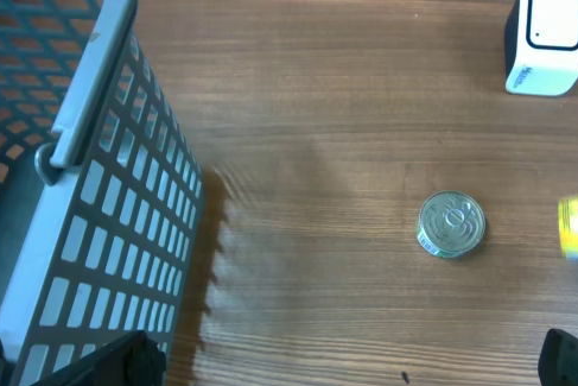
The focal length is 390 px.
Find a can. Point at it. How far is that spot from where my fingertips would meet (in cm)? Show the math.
Where the fingertips would meet: at (344, 351), depth ≈ 9.5 cm
Can: at (451, 215), depth ≈ 44.2 cm
Ahead = object depth - fingertip depth = 44.2 - 9.5 = 34.7 cm
Right of the fingertips ≈ 12.0 cm
Down from the fingertips ≈ -3.3 cm
Total distance = √(ahead² + right² + down²) = √(34.7² + 12.0² + (-3.3)²) = 36.9 cm
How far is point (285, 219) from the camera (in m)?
0.474
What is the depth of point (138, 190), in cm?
29.0
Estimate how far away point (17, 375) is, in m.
0.171
